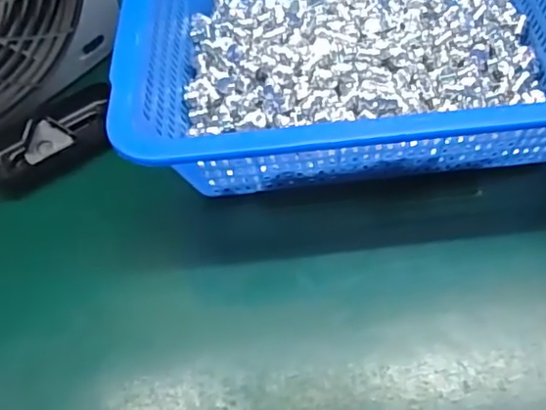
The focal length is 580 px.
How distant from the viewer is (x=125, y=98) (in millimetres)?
374

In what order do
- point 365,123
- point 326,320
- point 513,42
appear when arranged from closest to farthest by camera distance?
point 365,123 → point 326,320 → point 513,42

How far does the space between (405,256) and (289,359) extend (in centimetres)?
10.7

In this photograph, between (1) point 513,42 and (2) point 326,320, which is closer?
(2) point 326,320

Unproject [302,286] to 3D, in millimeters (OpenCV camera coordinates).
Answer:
(22, 55, 409)

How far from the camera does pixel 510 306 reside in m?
0.38

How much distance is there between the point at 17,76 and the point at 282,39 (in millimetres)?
219

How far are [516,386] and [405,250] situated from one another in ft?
0.37

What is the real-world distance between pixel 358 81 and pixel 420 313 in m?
0.17

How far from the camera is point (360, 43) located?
0.43m

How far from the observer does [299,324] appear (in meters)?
0.39

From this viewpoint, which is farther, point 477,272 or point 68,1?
point 68,1

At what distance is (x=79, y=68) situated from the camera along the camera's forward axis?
0.51 meters

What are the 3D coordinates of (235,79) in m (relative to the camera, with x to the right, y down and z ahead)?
(-0.029, -0.098, 0.454)

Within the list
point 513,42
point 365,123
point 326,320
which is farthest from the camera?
point 513,42

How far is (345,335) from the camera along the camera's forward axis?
386 millimetres

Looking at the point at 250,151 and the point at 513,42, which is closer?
the point at 250,151

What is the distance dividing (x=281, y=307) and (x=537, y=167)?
0.22 metres

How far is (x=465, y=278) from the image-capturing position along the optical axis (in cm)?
39.9

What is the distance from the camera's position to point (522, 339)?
368 millimetres

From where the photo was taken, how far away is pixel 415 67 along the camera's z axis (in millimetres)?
440

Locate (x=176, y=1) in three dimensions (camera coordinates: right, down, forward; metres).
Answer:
(-0.081, -0.172, 0.487)

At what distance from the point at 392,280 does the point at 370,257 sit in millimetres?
24
